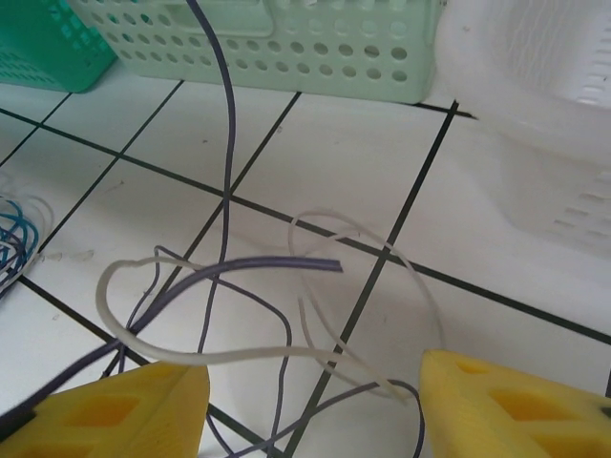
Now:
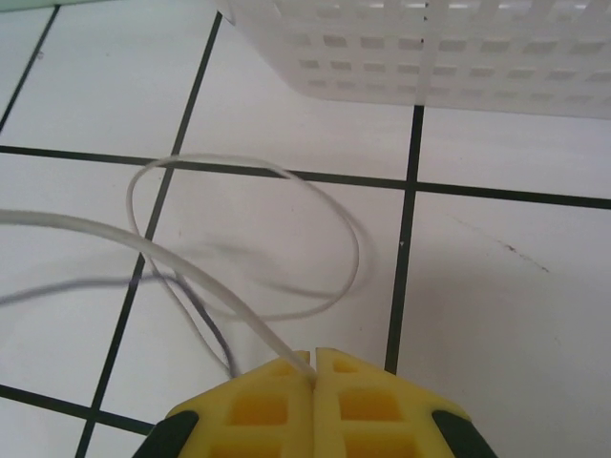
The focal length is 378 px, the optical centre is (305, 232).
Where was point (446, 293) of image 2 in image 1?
out of view
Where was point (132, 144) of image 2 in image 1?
[349, 227]
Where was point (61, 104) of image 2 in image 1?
[291, 174]
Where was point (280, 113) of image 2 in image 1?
[492, 237]
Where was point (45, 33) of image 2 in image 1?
[285, 112]
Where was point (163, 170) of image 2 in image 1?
[376, 258]
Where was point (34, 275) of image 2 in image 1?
[249, 316]
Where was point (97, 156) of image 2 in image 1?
[317, 229]
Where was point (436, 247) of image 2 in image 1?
out of view
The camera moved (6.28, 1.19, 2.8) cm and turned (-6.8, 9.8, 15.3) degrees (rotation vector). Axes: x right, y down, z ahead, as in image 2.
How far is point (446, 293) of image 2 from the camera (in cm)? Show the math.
Match in image 1: out of view, so can't triangulate
Depth by eye ≈ 12.6 cm
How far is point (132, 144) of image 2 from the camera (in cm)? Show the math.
Match in image 1: (349, 227)
Lens distortion: small
With the camera's turn undone = (349, 227) rotated by (6.8, -9.8, -15.3) degrees = (276, 179)
Disparity in x = 276 − 132 = 144 px
Pixels from centre = 276 − 305 = -29 px
Depth = (focal length × move right − pixels from centre × move ahead) / disparity = (378 × 6.28 − (-29) × 2.8) / 144 = (2373.84 − (-81.2)) / 144 = 2455.04 / 144 = 17.0 cm
